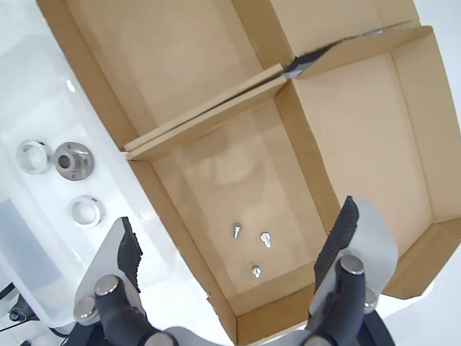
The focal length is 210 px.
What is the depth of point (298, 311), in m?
0.33
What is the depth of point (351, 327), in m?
0.06
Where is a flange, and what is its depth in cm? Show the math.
Pixel: (73, 159)
Edges: (73, 142), (73, 181)
Span in pixels = 181 - 142 = 39 px
True span ≈ 5.5 cm
Distance = focal length * true span / span in pixels = 210 * 5.5 / 39 = 29.6 cm
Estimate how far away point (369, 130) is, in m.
0.29
